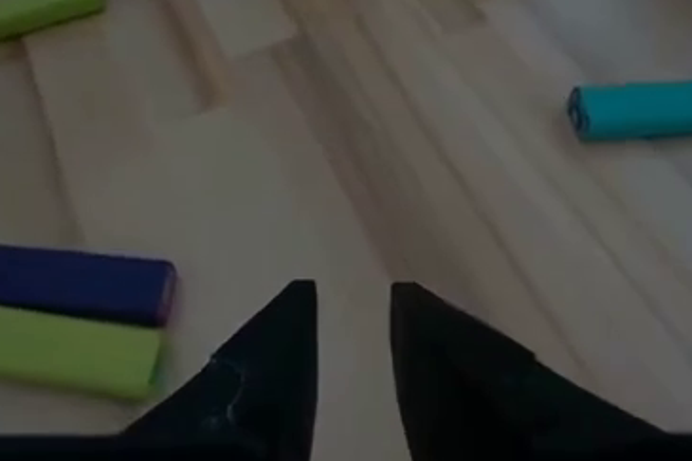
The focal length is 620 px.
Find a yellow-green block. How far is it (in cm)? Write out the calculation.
Pixel: (36, 348)
Opposite edges: (50, 384), (60, 318)
Size in the image = √((60 - 50)² + (384 - 318)²) = 67 px
Actual size ≈ 2.3 cm
Distance = focal length × actual size / size in the image = 620 × 2.3 / 67 = 21.3 cm
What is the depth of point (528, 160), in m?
0.281
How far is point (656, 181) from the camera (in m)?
0.275
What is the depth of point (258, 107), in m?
0.297
